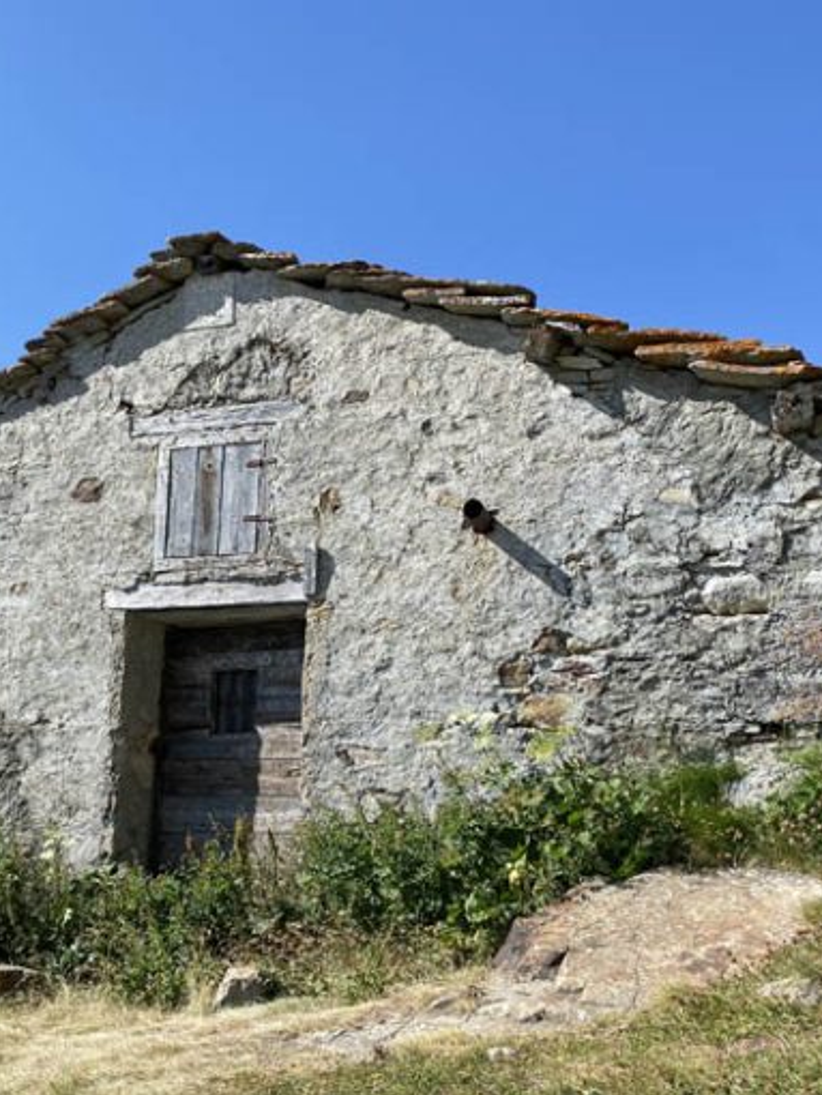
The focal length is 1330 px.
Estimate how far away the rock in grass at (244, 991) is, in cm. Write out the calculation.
Edge pixels: (215, 990), (269, 990)
Real size ≈ 26.7 cm
Size in pixels = 269 - 215 = 54 px
Distance = focal length × real size / size in pixels = 1330 × 26.7 / 54 = 657.6 cm
